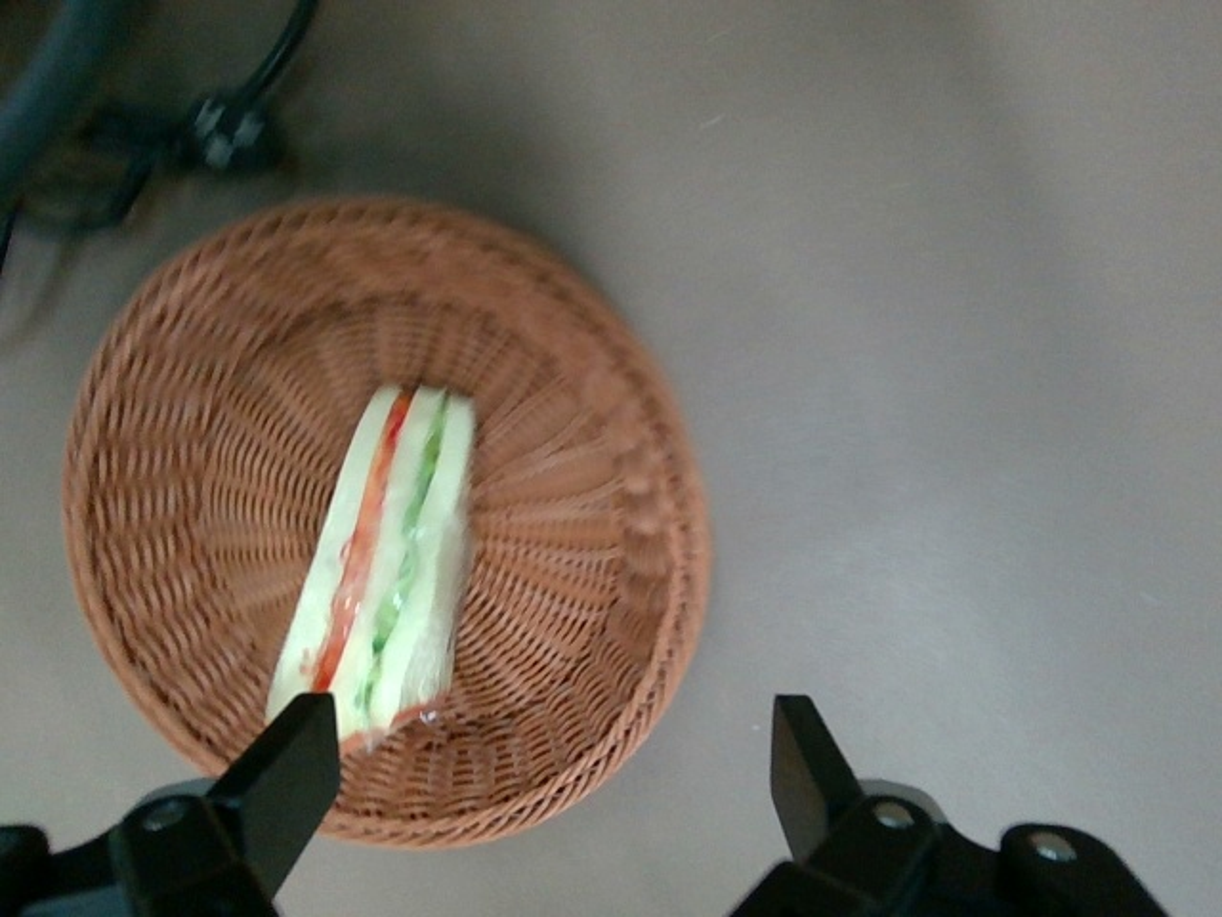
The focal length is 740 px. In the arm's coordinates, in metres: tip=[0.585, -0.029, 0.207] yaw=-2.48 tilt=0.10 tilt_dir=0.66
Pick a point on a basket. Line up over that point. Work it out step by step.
Basket: pixel (571, 574)
Going straight down, the gripper lands at: (628, 514)
Gap right in the image ≈ -0.028 m
Gap up in the image ≈ -0.031 m
Image right, in the arm's axes = (cos(yaw), sin(yaw)) = (cos(-2.48), sin(-2.48)) = (-0.789, -0.614)
Image up, in the arm's axes = (-sin(yaw), cos(yaw)) = (0.614, -0.789)
Move = gap right × image right + gap up × image up = -0.028 × (-0.789, -0.614) + (-0.031) × (0.614, -0.789) = (0.003, 0.042) m
Target = tip + move = (0.585, -0.029) + (0.003, 0.042) = (0.588, 0.013) m
Distance to move = √(0.003² + 0.042²) = 0.042 m
Lined up to begin with (within 0.02 m)? 0.042 ≥ 0.02, so no
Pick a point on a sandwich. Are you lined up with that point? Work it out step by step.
Sandwich: pixel (377, 566)
Going straight down, the gripper lands at: (628, 514)
Gap right in the image ≈ -0.093 m
Gap up in the image ≈ -0.007 m
Image right, in the arm's axes = (cos(yaw), sin(yaw)) = (cos(-2.48), sin(-2.48)) = (-0.789, -0.614)
Image up, in the arm's axes = (-sin(yaw), cos(yaw)) = (0.614, -0.789)
Move = gap right × image right + gap up × image up = -0.093 × (-0.789, -0.614) + (-0.007) × (0.614, -0.789) = (0.069, 0.063) m
Target = tip + move = (0.585, -0.029) + (0.069, 0.063) = (0.654, 0.034) m
Distance to move = √(0.069² + 0.063²) = 0.093 m
Lined up (within 0.02 m)? 0.093 ≥ 0.02, so no
